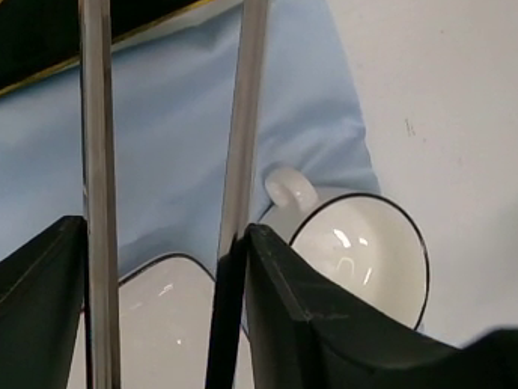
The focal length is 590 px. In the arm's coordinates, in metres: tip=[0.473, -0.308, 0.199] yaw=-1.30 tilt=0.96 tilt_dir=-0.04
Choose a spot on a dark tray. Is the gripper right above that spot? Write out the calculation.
Dark tray: at (5, 41)
Going straight down, the gripper lands at: (42, 201)
Offset right in the image ≈ -0.019 m
Offset up in the image ≈ 0.080 m
Image right, in the arm's axes = (cos(yaw), sin(yaw)) = (cos(-1.30), sin(-1.30)) = (0.267, -0.964)
Image up, in the arm's axes = (-sin(yaw), cos(yaw)) = (0.964, 0.267)
Move = offset right * image right + offset up * image up = -0.019 * (0.267, -0.964) + 0.080 * (0.964, 0.267) = (0.072, 0.040) m
Goal = tip + move = (0.473, -0.308) + (0.072, 0.040) = (0.545, -0.268) m
Distance to move = sqrt(0.072^2 + 0.040^2) = 0.082 m
Lined up (within 0.02 m)? 0.082 >= 0.02, so no
